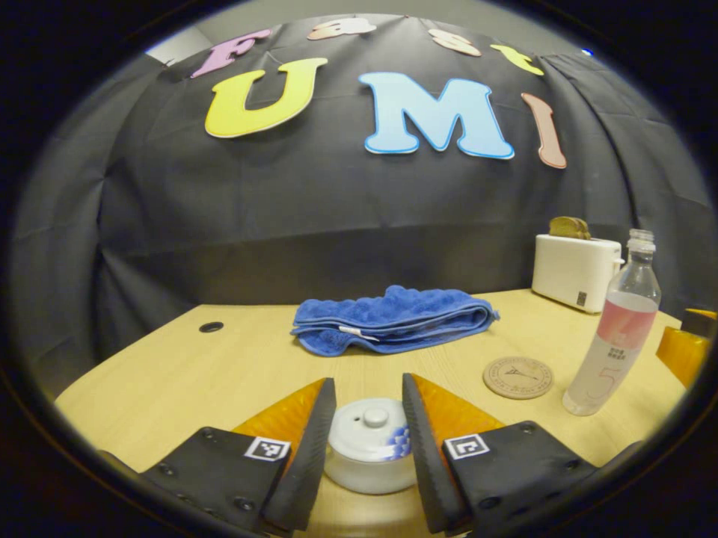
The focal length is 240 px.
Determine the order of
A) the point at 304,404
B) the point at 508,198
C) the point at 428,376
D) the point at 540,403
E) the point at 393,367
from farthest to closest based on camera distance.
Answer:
1. the point at 508,198
2. the point at 393,367
3. the point at 428,376
4. the point at 540,403
5. the point at 304,404

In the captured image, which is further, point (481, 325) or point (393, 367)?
point (481, 325)

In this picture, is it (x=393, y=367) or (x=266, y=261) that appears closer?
(x=393, y=367)

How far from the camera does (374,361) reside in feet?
1.02

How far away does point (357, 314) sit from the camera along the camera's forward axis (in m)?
0.40

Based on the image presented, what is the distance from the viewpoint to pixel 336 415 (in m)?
0.11

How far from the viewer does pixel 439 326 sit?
1.123 ft

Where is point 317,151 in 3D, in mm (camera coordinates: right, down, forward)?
(-93, -295, 465)

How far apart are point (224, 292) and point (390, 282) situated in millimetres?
417

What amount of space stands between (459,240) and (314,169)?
14.21 inches

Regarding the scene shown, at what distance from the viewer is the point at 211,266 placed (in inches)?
20.39

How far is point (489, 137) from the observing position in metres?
0.41

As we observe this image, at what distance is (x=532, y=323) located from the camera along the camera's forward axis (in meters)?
0.33

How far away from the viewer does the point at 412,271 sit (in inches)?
20.08

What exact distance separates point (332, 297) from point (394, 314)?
0.19 meters

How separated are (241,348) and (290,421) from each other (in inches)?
12.58

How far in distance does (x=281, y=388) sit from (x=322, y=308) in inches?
6.61

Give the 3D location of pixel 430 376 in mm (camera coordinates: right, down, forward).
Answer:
(87, 149, 257)

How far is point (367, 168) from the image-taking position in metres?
0.47

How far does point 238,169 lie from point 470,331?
609mm

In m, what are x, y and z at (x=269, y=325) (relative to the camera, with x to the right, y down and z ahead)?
(-0.182, 0.128, 0.449)

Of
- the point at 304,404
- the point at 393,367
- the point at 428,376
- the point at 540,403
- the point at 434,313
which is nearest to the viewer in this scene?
the point at 304,404

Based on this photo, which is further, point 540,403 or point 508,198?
point 508,198
